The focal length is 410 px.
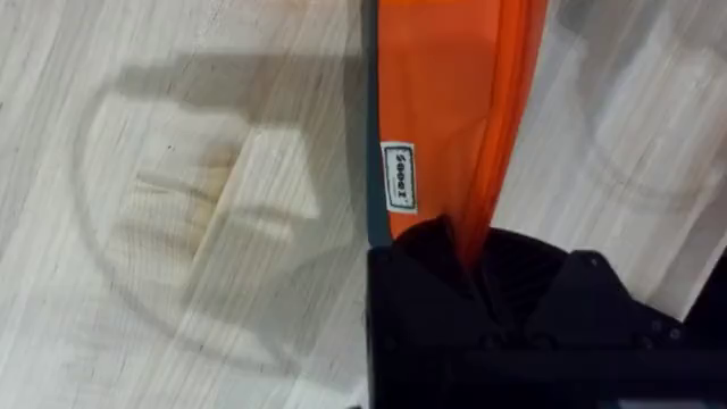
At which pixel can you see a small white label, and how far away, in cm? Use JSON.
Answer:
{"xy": [397, 176], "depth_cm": 20.6}

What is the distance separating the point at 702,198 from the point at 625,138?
0.282ft

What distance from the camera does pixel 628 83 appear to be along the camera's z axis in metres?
0.281

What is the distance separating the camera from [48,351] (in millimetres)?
241

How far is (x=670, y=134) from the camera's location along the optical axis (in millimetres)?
295

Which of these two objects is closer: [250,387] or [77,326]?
[77,326]

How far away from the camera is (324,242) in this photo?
26.0 centimetres

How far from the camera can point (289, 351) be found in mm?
269

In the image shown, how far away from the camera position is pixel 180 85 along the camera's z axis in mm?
229

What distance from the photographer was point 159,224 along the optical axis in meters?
0.240

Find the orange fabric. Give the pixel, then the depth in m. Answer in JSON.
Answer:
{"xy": [437, 114], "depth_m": 0.188}

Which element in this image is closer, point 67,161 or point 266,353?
point 67,161

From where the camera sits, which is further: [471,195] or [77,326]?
[77,326]

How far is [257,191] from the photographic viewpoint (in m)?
0.247

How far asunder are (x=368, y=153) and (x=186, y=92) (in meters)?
0.109

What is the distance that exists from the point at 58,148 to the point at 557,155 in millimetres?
301

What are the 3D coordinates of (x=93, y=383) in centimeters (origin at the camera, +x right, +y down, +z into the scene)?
(-16.0, 10.5, 24.9)

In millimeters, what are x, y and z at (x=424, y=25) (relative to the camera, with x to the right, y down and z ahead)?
(29, -82, 185)

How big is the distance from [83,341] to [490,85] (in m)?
0.263
